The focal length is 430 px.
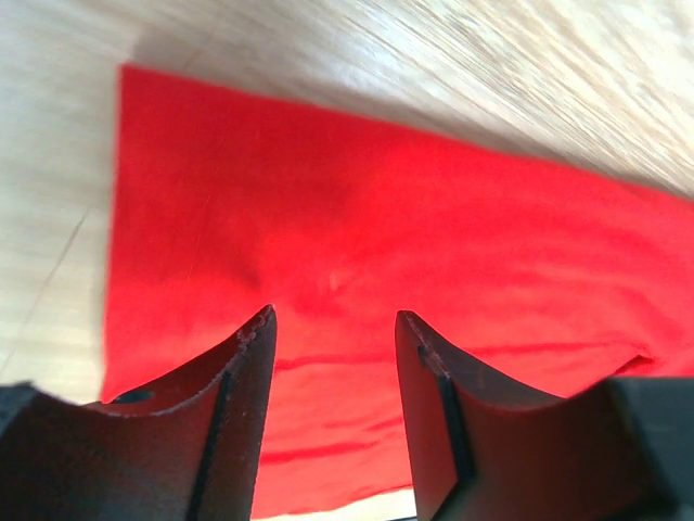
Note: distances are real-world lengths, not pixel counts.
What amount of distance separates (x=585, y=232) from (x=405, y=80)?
0.125 m

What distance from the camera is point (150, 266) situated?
0.139m

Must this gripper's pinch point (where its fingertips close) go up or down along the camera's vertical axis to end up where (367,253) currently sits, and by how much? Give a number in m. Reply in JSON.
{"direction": "up", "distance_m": 0.022}

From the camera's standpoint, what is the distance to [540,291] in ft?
0.719

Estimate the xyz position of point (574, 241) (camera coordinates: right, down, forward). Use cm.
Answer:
(10.5, -1.0, 19.7)

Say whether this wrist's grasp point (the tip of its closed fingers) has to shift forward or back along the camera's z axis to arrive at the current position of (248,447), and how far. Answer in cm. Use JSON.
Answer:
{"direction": "back", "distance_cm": 4.8}

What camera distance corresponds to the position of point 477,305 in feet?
0.701

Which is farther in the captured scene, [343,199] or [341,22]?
[343,199]

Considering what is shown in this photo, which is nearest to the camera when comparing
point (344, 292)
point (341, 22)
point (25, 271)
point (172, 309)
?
point (341, 22)

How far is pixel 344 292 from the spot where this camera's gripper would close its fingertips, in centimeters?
2.9

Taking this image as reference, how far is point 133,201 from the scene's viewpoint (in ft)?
0.397

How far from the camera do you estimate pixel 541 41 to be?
0.123m

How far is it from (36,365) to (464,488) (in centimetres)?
15.9

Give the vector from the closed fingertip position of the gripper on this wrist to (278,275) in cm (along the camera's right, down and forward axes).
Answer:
(-2.3, -1.4, 0.9)

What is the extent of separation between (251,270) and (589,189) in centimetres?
14.1

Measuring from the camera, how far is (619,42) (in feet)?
0.430

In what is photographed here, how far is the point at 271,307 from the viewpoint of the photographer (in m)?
0.153

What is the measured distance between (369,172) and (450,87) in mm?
35

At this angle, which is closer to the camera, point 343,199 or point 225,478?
point 225,478

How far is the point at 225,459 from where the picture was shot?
8.1cm

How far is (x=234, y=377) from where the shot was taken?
88 millimetres

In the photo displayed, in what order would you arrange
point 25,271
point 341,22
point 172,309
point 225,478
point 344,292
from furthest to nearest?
point 344,292 > point 172,309 > point 25,271 > point 341,22 > point 225,478

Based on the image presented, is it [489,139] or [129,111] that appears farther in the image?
[489,139]

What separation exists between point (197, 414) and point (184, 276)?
0.088 metres

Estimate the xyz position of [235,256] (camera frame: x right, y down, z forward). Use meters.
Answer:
(-0.039, -0.002, 0.146)

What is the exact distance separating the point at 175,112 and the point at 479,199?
110mm

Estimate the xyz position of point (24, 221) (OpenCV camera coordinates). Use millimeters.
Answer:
(-89, -11, 116)
